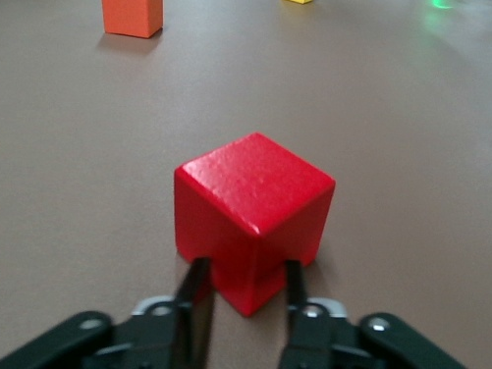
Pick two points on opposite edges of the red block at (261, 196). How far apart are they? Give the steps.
Actual size ≈ 5.6 cm
Opposite edges: (204, 255), (300, 158)
Size in the image = √((300 - 204)² + (255 - 158)²) = 136 px
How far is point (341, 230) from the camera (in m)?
0.20
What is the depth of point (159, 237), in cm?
18.1
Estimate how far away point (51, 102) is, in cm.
27.2
